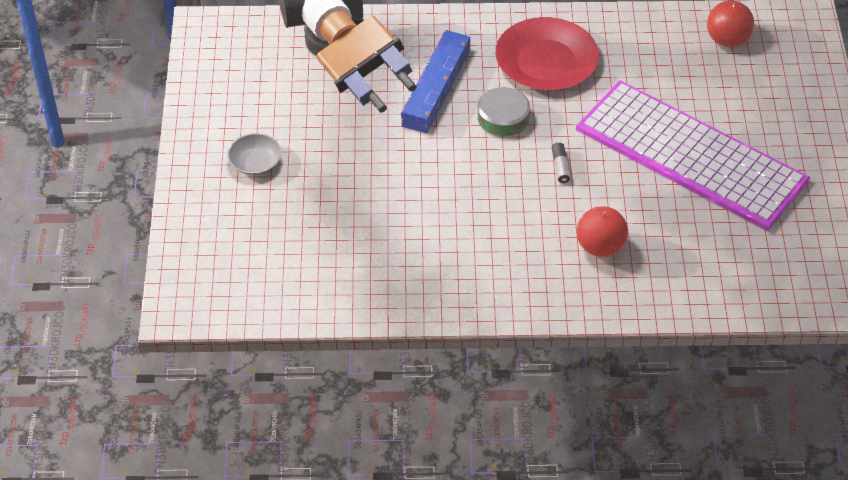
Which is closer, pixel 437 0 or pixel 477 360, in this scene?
pixel 477 360

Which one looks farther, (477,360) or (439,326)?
(477,360)

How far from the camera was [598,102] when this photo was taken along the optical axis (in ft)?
9.467

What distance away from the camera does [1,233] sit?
11.520ft

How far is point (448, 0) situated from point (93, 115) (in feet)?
2.625

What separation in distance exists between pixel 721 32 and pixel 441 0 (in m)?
0.759

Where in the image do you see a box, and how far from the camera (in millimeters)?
(435, 81), 2886 millimeters

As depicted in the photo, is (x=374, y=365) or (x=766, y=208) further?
(x=374, y=365)

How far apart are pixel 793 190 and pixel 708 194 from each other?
13.4 cm

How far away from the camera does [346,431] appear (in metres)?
3.212

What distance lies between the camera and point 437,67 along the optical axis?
9.534 ft

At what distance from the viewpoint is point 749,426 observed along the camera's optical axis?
10.556ft

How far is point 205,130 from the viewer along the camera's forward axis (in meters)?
2.865

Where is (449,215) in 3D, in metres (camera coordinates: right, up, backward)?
(0.040, 0.038, -2.749)

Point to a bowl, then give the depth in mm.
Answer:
[254, 153], 2827 mm

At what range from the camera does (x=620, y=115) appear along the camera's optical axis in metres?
2.861

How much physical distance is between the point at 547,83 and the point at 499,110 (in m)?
0.122

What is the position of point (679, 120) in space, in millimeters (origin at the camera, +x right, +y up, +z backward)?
(414, 194, -2854)

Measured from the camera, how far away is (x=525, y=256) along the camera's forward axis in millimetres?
2697
